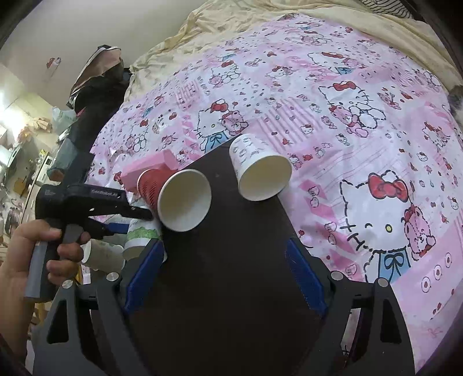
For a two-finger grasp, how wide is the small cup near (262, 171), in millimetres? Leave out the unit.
87
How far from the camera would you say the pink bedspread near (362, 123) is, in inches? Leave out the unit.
7.5
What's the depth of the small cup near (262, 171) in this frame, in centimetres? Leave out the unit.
19.8
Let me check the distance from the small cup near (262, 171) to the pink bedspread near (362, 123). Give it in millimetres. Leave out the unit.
181
